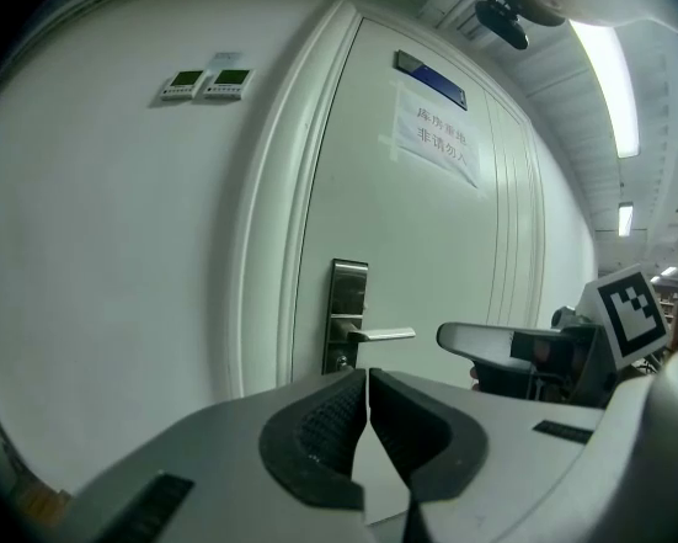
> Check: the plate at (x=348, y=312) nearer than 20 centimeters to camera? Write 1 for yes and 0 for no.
0
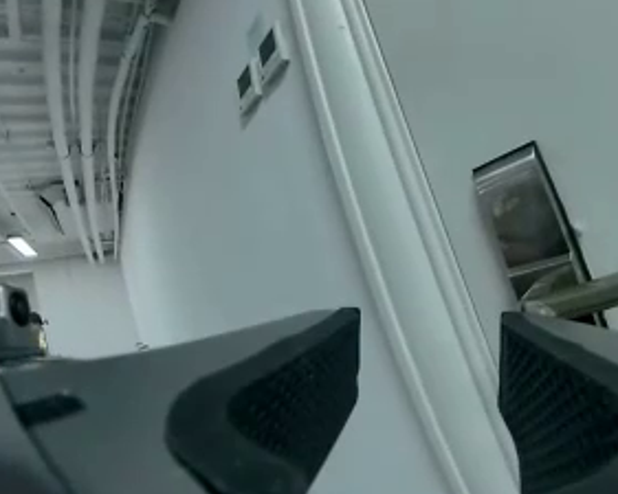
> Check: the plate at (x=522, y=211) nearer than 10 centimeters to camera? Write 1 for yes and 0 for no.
0
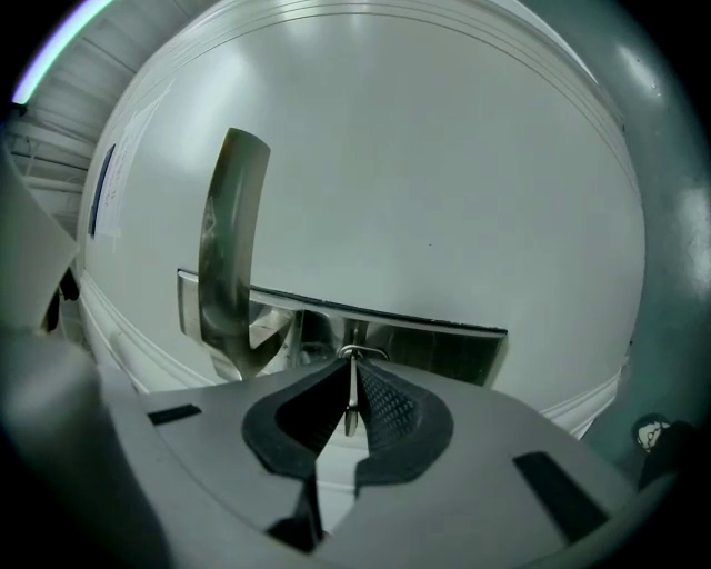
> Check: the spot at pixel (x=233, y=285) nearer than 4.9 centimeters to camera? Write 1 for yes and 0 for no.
0
